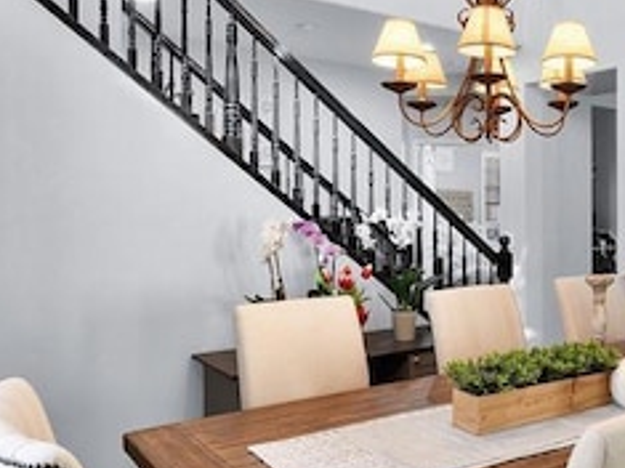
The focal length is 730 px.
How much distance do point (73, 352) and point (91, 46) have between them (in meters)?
1.19

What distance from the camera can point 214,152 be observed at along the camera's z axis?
3321mm

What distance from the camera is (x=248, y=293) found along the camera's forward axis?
342cm

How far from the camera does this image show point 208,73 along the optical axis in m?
3.61

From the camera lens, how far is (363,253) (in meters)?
3.65

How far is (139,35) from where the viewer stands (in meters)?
4.73

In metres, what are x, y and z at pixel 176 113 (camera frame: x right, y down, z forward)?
(-0.52, -0.51, 3.24)

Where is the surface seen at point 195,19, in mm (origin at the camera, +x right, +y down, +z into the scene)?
(-797, -1585, 5630)

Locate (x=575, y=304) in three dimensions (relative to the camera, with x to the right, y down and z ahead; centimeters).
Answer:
(115, 31, 305)

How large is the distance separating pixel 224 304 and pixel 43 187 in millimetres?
847

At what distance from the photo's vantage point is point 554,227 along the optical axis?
5528 mm

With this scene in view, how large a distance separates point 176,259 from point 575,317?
171 centimetres

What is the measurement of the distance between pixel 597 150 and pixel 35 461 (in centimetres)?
730

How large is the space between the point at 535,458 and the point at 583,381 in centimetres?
42

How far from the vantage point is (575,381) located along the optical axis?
2005 millimetres

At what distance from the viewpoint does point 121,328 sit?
3234mm

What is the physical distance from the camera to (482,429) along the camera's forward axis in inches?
74.0
